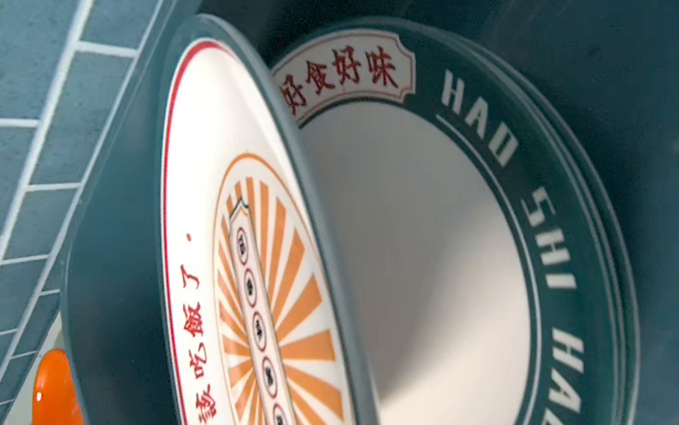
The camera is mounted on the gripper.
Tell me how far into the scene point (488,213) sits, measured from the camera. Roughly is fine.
That's 6 inches.
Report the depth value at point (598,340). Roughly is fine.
About 5 inches.
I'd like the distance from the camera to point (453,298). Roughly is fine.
Depth: 6 inches.
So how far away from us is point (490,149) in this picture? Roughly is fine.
Close to 5 inches.
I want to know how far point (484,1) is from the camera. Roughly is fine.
It's roughly 7 inches from the lens.
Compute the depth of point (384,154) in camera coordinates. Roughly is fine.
I'd say 7 inches.
